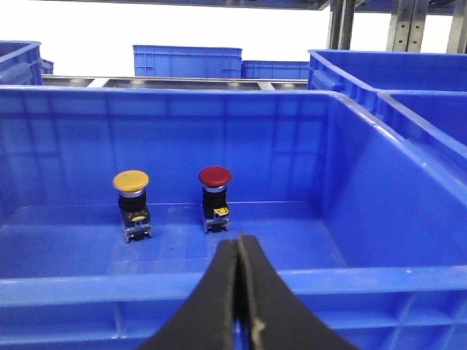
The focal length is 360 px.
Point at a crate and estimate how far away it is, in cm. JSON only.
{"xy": [155, 61], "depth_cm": 114.3}
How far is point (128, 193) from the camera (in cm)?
38.0
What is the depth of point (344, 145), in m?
0.40
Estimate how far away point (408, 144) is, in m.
0.30
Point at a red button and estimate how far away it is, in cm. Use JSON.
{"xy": [214, 176], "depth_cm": 40.2}
